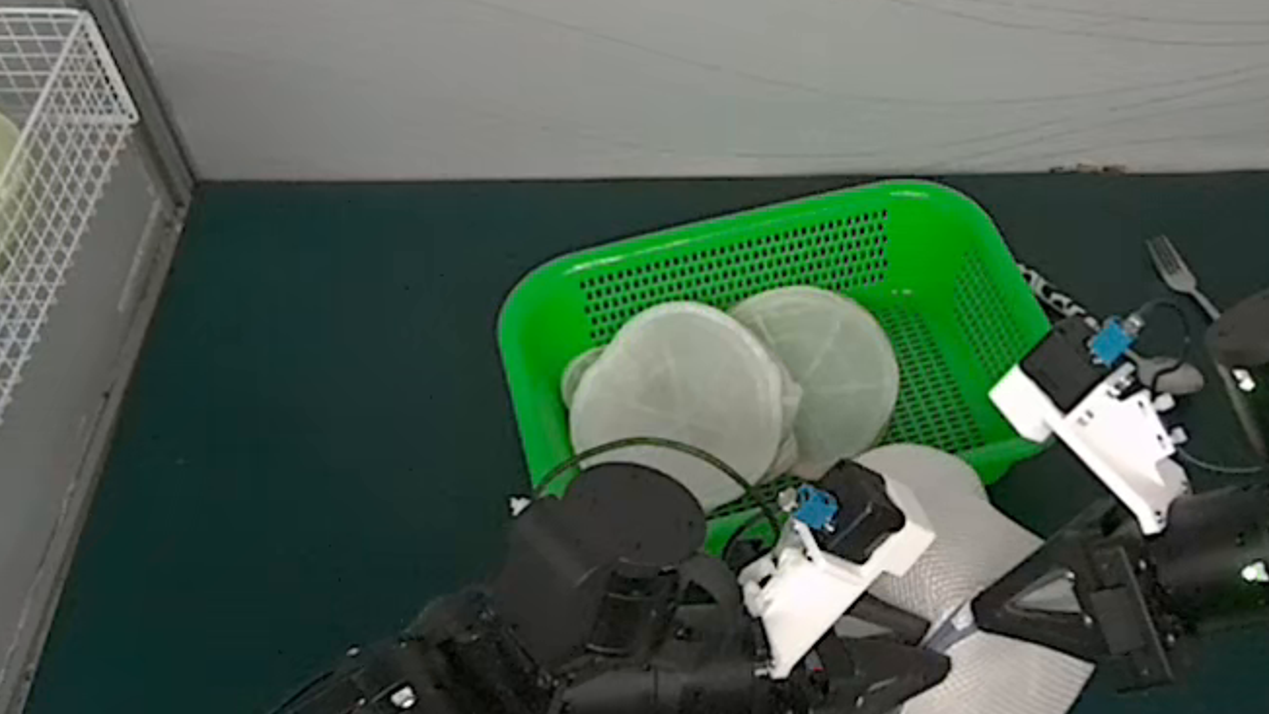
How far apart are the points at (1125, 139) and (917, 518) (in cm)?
74.1
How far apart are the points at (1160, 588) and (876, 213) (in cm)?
56.4
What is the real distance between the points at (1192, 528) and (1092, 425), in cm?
5.9
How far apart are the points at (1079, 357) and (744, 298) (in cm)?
53.3
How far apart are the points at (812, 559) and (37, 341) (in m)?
0.431
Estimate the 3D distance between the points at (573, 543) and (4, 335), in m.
0.362
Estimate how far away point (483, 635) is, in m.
0.554
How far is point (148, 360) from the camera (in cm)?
112.0
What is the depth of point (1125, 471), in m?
0.595
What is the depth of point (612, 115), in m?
1.231
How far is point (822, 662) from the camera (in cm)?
60.6
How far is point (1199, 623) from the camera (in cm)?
57.7
